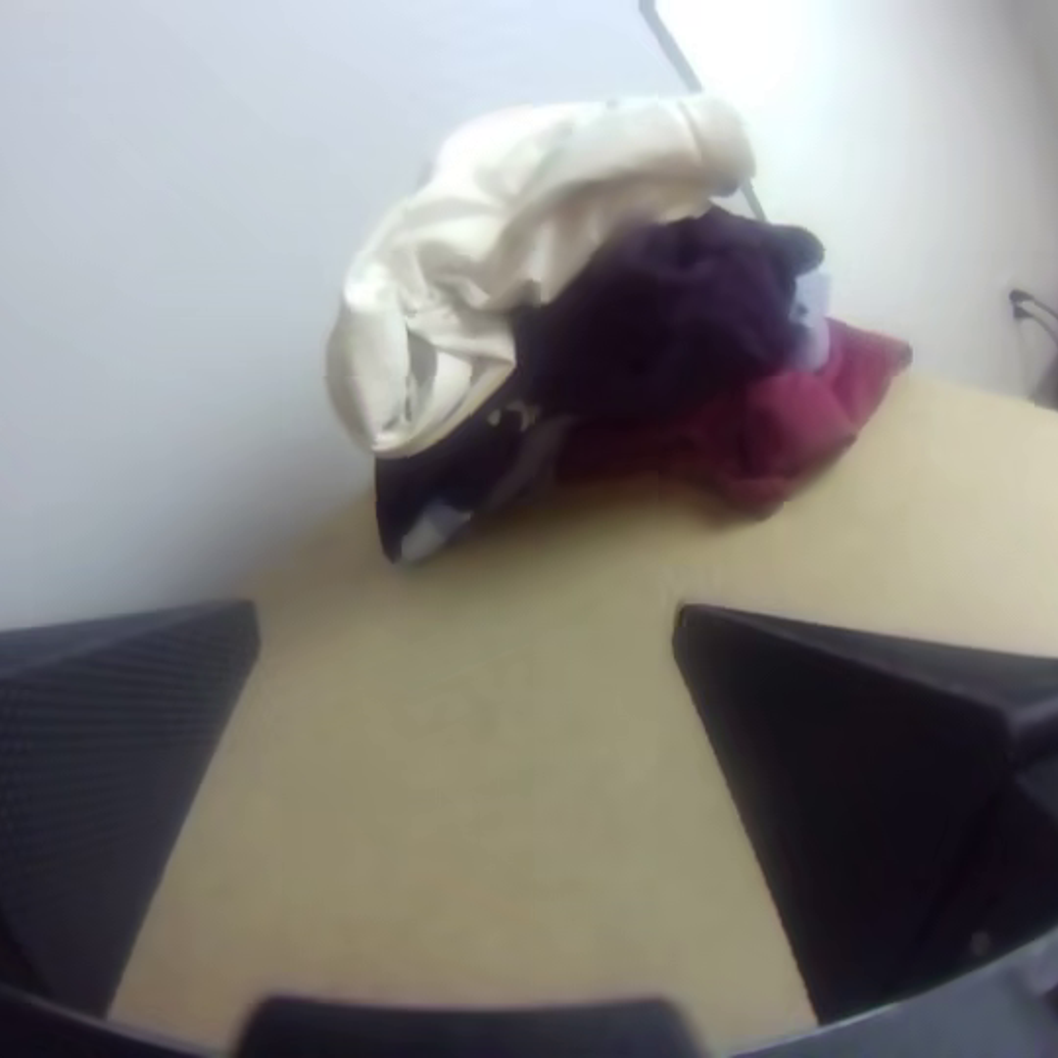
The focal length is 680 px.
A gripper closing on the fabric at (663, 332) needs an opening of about 3.0 inches.
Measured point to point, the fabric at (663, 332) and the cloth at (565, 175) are 3.0 inches apart.
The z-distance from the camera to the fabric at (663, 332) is 10.4 inches.
